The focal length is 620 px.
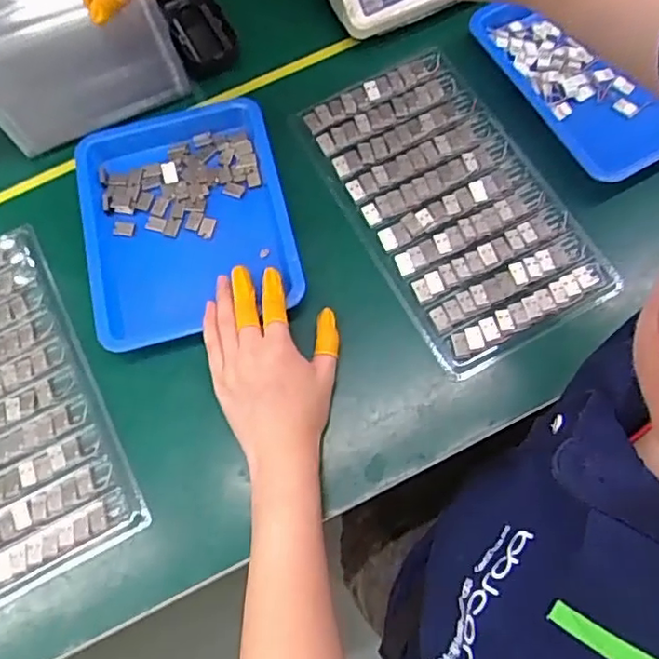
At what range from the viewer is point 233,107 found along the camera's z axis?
0.57 m

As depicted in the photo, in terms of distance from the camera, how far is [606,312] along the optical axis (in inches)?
19.22

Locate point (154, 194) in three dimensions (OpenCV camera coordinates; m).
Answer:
(-0.159, -0.123, 0.564)

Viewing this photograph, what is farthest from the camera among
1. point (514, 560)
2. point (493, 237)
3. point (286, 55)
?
point (286, 55)

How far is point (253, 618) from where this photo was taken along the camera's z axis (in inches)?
15.23

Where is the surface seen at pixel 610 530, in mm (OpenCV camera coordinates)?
(88, 63, 195)

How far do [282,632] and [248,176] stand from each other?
0.37 m

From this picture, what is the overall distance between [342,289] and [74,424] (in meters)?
0.25

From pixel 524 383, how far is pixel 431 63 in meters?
0.32

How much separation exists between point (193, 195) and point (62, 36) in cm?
16.1

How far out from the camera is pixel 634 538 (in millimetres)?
191

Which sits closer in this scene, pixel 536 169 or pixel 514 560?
pixel 514 560

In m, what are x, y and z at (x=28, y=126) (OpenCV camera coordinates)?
(-0.274, -0.185, 0.564)

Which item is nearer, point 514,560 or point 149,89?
point 514,560

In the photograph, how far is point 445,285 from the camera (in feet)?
1.68

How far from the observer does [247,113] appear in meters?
0.57

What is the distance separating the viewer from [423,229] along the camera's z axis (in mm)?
533

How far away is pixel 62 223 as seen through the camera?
566 mm

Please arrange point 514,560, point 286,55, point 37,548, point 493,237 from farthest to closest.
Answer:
point 286,55, point 493,237, point 37,548, point 514,560

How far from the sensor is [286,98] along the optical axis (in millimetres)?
617

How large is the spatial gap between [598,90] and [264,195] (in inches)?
12.49

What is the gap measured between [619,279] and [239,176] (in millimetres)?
335
